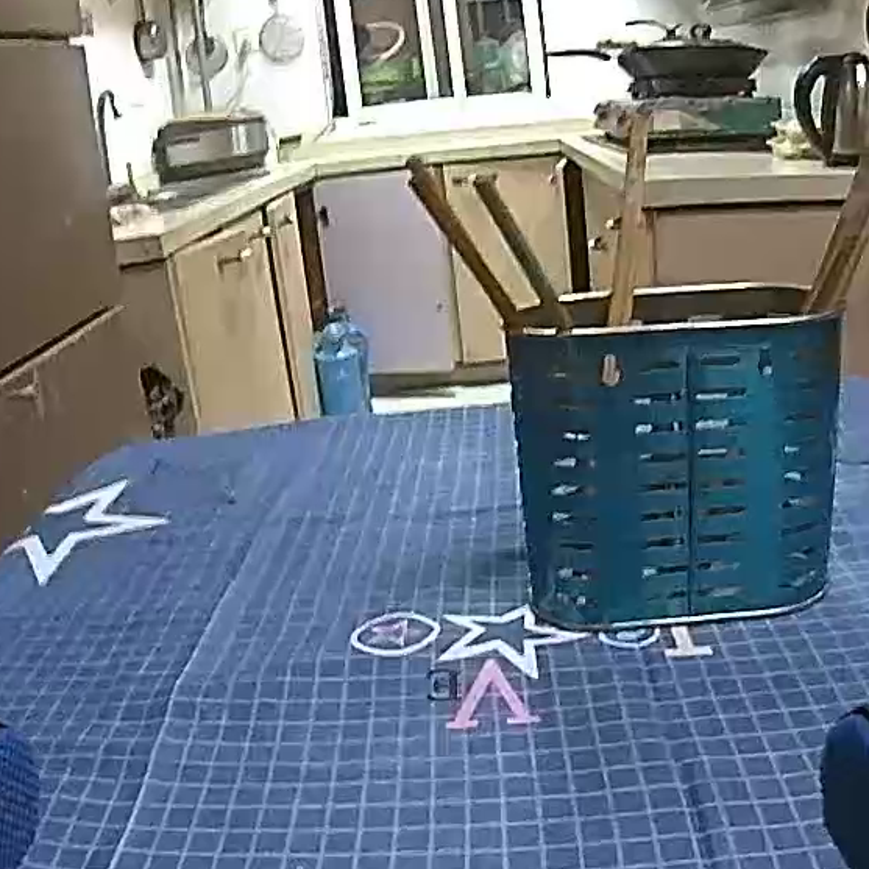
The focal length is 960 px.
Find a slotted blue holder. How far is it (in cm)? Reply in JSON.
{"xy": [673, 442], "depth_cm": 40.1}
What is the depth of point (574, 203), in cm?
268.8
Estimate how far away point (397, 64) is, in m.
3.305
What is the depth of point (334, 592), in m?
0.496
